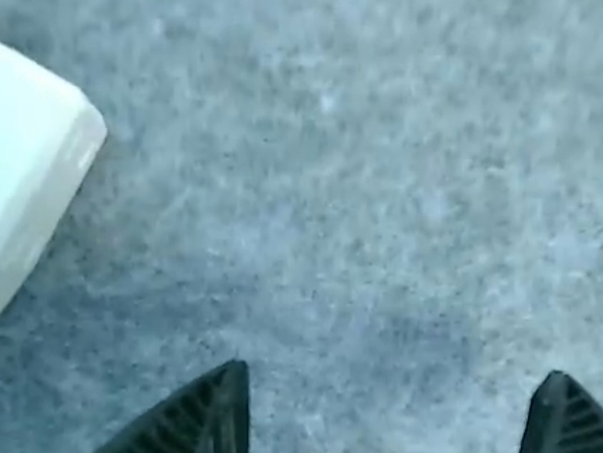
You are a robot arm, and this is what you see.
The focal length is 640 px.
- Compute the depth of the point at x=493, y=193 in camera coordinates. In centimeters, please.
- 13.5 cm
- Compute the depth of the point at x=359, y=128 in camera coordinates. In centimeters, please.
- 13.5 cm
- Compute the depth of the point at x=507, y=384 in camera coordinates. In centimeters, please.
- 13.1 cm
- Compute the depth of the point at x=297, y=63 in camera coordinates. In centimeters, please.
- 13.6 cm
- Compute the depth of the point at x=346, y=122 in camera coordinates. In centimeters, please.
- 13.5 cm
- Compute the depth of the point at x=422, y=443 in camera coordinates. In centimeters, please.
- 13.0 cm
